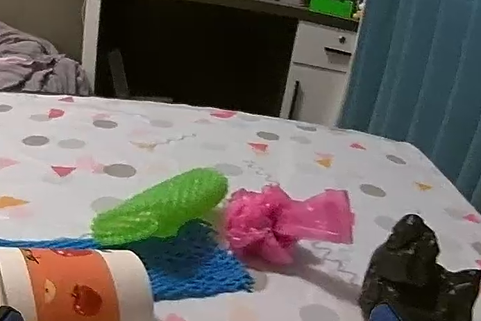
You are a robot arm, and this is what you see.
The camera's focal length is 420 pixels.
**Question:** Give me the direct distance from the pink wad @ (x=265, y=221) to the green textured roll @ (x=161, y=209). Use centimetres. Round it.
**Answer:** 8 centimetres

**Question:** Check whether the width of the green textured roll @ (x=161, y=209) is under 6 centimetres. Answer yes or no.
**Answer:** Yes

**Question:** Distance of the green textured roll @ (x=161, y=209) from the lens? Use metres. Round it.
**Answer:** 0.29 metres

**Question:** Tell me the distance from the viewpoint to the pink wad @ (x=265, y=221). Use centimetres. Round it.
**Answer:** 30 centimetres

